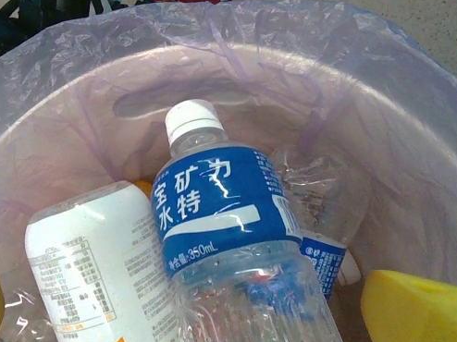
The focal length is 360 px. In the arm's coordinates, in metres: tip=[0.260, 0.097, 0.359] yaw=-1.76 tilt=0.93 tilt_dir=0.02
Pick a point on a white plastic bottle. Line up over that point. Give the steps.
White plastic bottle: at (92, 245)
Where the gripper would land: (217, 302)
Offset right in the image: about -0.057 m
Offset up in the image: about 0.026 m
Image right, in the arm's axes = (cos(yaw), sin(yaw)) = (cos(-1.76), sin(-1.76)) = (-0.188, -0.982)
Image up, in the arm's axes = (-sin(yaw), cos(yaw)) = (0.982, -0.188)
Move = offset right * image right + offset up * image up = -0.057 * (-0.188, -0.982) + 0.026 * (0.982, -0.188) = (0.036, 0.051) m
Target = tip + move = (0.260, 0.097) + (0.036, 0.051) = (0.296, 0.148) m
Length of the move = sqrt(0.036^2 + 0.051^2) = 0.062 m
Lined up already (within 0.02 m)? 0.062 >= 0.02, so no
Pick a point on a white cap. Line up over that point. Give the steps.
White cap: at (188, 116)
Where the gripper would land: (217, 302)
Offset right in the image: about -0.014 m
Offset up in the image: about 0.095 m
Image right, in the arm's axes = (cos(yaw), sin(yaw)) = (cos(-1.76), sin(-1.76)) = (-0.188, -0.982)
Image up, in the arm's axes = (-sin(yaw), cos(yaw)) = (0.982, -0.188)
Move = offset right * image right + offset up * image up = -0.014 * (-0.188, -0.982) + 0.095 * (0.982, -0.188) = (0.096, -0.004) m
Target = tip + move = (0.260, 0.097) + (0.096, -0.004) = (0.356, 0.093) m
Length of the move = sqrt(0.096^2 + (-0.004)^2) = 0.096 m
Lined up already (within 0.02 m)? 0.096 >= 0.02, so no
